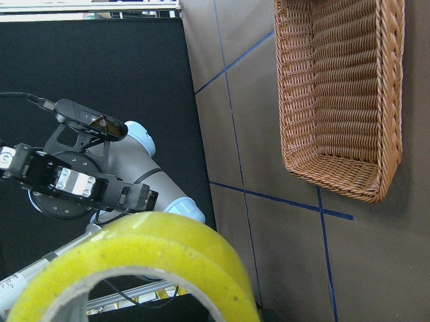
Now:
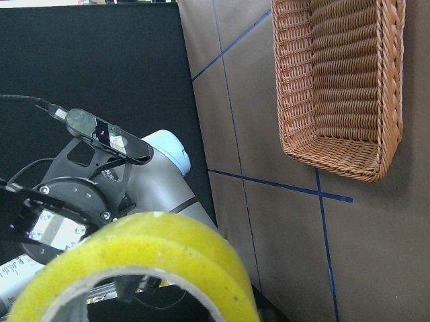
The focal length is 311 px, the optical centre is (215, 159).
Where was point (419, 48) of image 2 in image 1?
[418, 75]
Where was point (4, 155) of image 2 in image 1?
hidden
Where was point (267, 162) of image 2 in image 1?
[268, 176]
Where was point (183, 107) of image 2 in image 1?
[185, 120]
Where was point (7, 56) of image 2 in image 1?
[13, 69]
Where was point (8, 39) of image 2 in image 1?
[15, 52]
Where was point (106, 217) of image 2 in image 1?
hidden
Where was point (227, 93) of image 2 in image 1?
[229, 108]
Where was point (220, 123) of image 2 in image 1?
[222, 137]
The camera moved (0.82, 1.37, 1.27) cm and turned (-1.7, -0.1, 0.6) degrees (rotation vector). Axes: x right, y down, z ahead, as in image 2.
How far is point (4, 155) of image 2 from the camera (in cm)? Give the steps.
Match in image 1: hidden, so can't triangulate
Depth ≈ 117.1 cm
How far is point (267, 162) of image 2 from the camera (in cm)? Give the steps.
Match in image 1: (268, 176)
Lens distortion: small
With the camera's turn undone = (268, 176) rotated by (1.7, 0.1, -0.6) degrees = (269, 166)
Parallax in y = 166 - 162 = 4 px, too small to triangulate
Depth ≈ 82.8 cm
